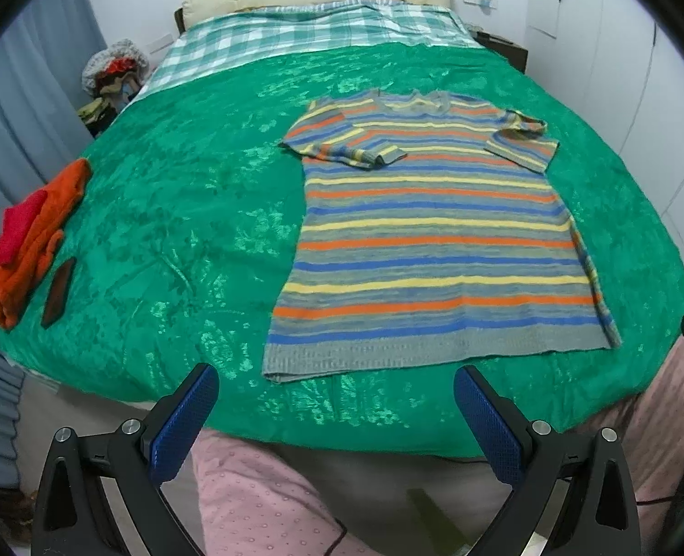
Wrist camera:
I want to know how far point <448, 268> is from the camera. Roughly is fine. 28 centimetres
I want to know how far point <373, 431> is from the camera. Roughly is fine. 21 centimetres
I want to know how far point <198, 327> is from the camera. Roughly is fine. 27 centimetres
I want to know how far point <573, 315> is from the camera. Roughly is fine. 24 centimetres
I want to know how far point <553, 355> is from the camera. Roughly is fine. 22 centimetres
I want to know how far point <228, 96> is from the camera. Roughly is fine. 65 centimetres
